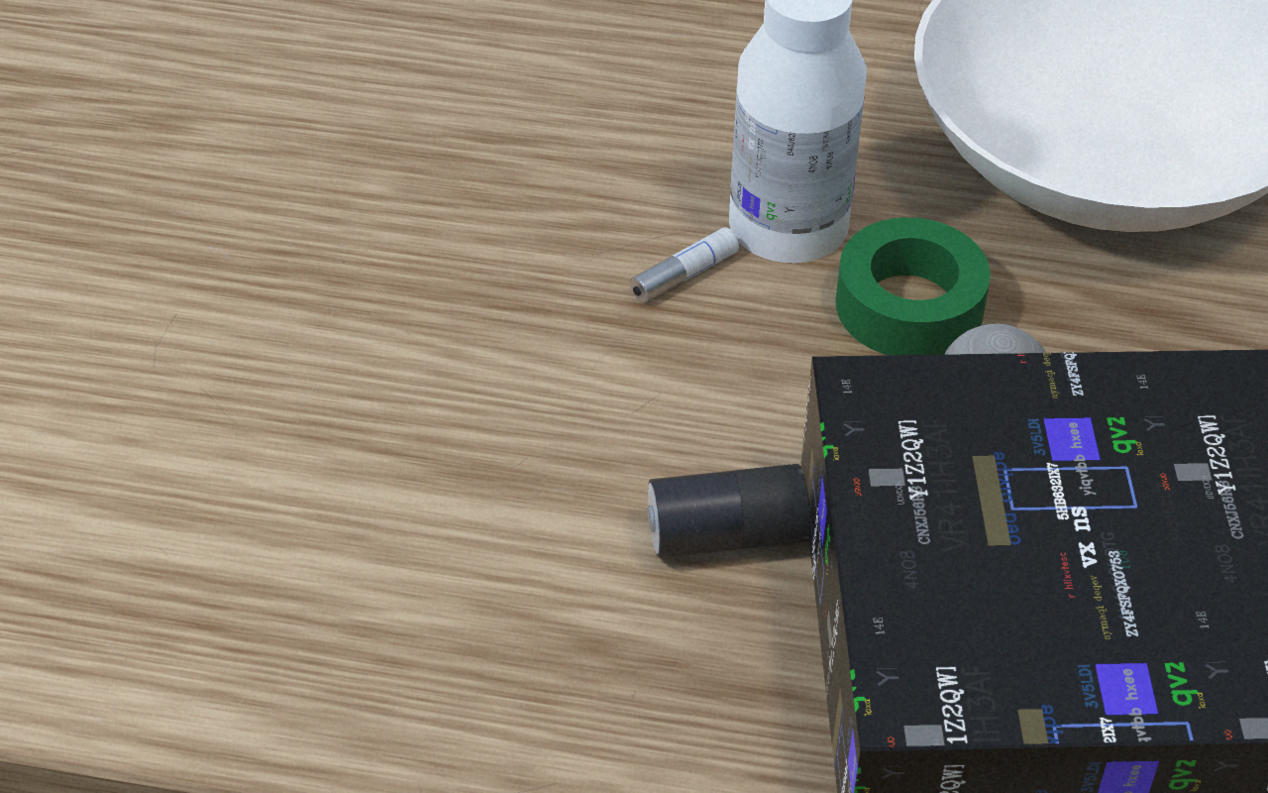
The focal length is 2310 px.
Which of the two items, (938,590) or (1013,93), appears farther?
(1013,93)

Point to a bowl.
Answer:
(1105, 104)

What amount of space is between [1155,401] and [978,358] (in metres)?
0.06

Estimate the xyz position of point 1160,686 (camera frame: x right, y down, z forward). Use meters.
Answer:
(0.151, 0.083, 0.663)

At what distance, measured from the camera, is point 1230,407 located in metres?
0.74

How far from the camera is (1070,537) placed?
0.70 m

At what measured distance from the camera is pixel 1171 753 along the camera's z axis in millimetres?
653

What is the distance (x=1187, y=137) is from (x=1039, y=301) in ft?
0.36

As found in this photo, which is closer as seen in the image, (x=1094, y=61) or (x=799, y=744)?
(x=799, y=744)

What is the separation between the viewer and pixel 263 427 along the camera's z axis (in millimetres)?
799

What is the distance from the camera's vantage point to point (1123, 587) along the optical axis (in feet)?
2.25

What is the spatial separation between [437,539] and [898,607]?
16.8cm

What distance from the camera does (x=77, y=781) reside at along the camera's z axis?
2.323 ft

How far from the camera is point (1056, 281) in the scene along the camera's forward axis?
85.4 centimetres

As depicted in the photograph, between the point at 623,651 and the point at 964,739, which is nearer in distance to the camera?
the point at 964,739

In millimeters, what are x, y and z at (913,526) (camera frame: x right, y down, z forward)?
(85, 40, 701)

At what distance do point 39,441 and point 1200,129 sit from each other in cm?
45.8

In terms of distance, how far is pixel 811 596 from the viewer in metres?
0.75
